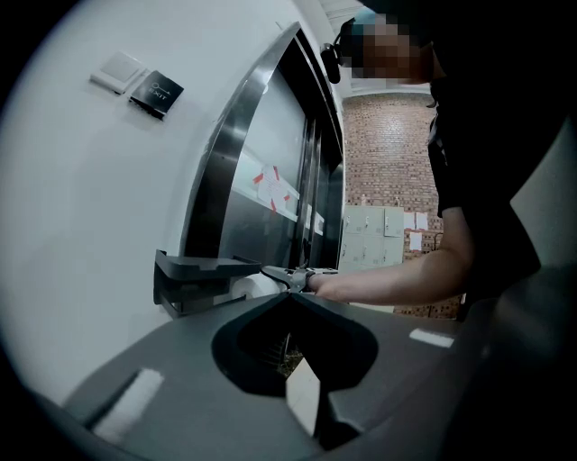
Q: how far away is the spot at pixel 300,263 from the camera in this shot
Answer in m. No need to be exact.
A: The spot at pixel 300,263 lies at roughly 1.0 m from the camera.
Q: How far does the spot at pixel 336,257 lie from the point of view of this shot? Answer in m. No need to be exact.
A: Judging by eye, the spot at pixel 336,257 is 1.7 m from the camera.
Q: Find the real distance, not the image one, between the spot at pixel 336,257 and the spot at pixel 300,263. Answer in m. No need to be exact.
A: Straight-line distance, the spot at pixel 336,257 to the spot at pixel 300,263: 0.9 m.
